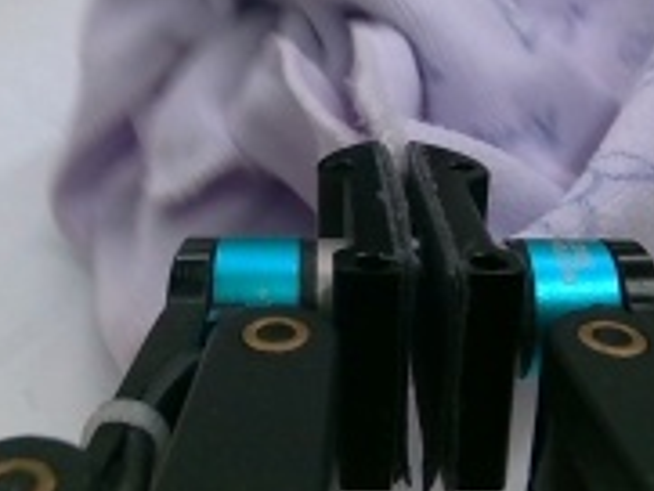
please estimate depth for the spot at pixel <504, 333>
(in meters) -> The camera is 0.078 m from the spot at pixel <504, 333>.
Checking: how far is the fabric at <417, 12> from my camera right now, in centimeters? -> Roughly 15.3 cm from the viewpoint.
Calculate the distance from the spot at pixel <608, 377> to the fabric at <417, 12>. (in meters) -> Looks like 0.104 m.
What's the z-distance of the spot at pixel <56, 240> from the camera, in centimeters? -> The camera is 24.6 cm from the spot at pixel <56, 240>.
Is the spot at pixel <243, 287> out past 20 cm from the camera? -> no
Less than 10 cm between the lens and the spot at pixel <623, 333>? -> yes
